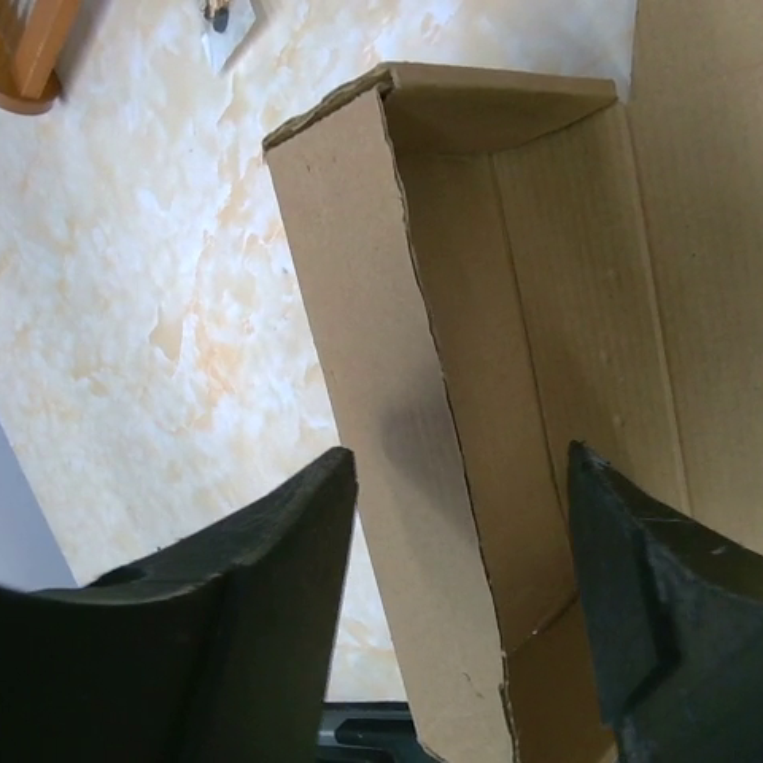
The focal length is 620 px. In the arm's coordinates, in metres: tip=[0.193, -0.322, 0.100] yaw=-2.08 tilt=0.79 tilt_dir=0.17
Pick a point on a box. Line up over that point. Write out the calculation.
Box: pixel (695, 278)
Going straight down, the gripper lands at: (458, 462)
Gap right in the picture: about 0.031 m
Gap up in the picture: about 0.037 m
Picture right, in the arm's axes = (cos(yaw), sin(yaw)) = (cos(-2.08), sin(-2.08)) = (-0.487, -0.873)
Picture up, in the arm's axes = (-sin(yaw), cos(yaw)) = (0.873, -0.487)
Move = gap right * picture right + gap up * picture up = 0.031 * (-0.487, -0.873) + 0.037 * (0.873, -0.487) = (0.017, -0.045) m
Target = tip + move = (0.193, -0.322) + (0.017, -0.045) = (0.210, -0.367) m
Distance to move = sqrt(0.017^2 + (-0.045)^2) = 0.048 m
Lined up before the move (within 0.02 m)? 0.048 >= 0.02, so no
